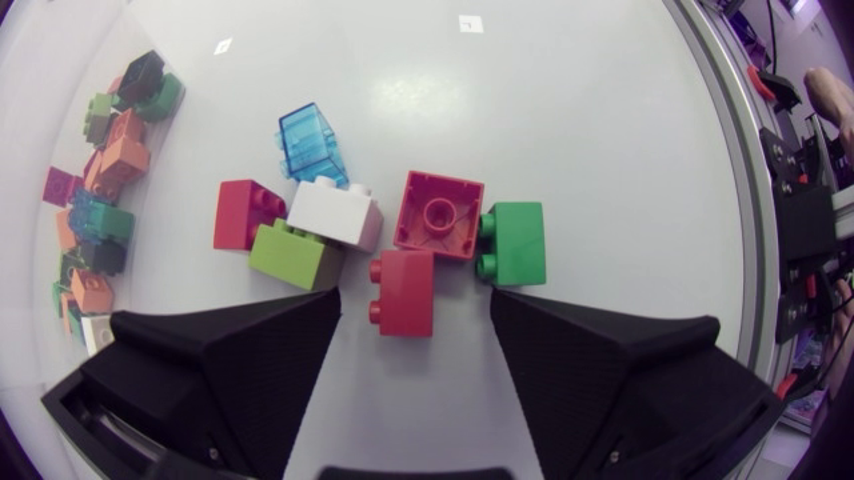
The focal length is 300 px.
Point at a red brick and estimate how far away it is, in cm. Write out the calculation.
Position in the image: (402, 290)
Edge pixels: (399, 335), (401, 251)
Size in the image = sqrt((401 - 399)^2 + (335 - 251)^2) = 84 px
Physical size ≈ 3.1 cm
Distance from the camera = focal length * physical size / size in the image = 300 * 3.1 / 84 = 11.1 cm
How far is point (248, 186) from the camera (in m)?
0.118
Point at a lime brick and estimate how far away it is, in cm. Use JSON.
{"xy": [296, 256], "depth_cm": 11.1}
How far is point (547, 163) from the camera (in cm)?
14.5
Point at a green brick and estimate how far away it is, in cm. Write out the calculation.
Position in the image: (514, 246)
Edge pixels: (510, 202), (510, 286)
Size in the image = 286 - 202 = 84 px
Physical size ≈ 3.1 cm
Distance from the camera = focal length * physical size / size in the image = 300 * 3.1 / 84 = 11.1 cm
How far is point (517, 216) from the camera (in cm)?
10.9
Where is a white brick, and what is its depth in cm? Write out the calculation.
Position in the image: (334, 211)
Edge pixels: (329, 238), (346, 189)
Size in the image = sqrt((346 - 329)^2 + (238 - 189)^2) = 52 px
Physical size ≈ 2.0 cm
Distance from the camera = focal length * physical size / size in the image = 300 * 2.0 / 52 = 11.5 cm
